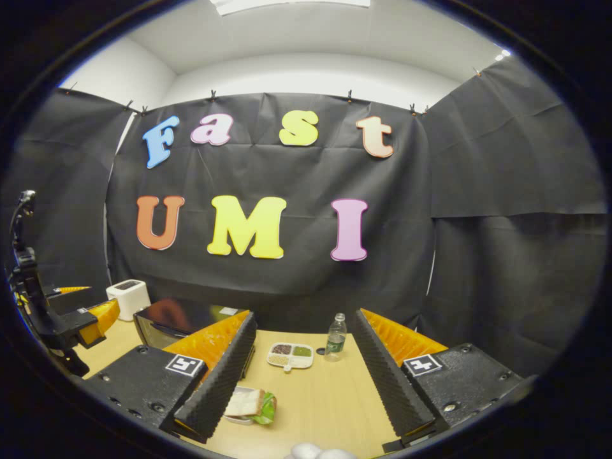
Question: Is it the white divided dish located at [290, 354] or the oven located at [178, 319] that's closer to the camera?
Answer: the oven

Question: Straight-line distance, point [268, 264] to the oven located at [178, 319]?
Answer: approximately 0.475 m

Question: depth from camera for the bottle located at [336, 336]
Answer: approximately 0.552 m

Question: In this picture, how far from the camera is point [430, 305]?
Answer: approximately 0.806 m

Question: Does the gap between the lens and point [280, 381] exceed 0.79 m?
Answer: no

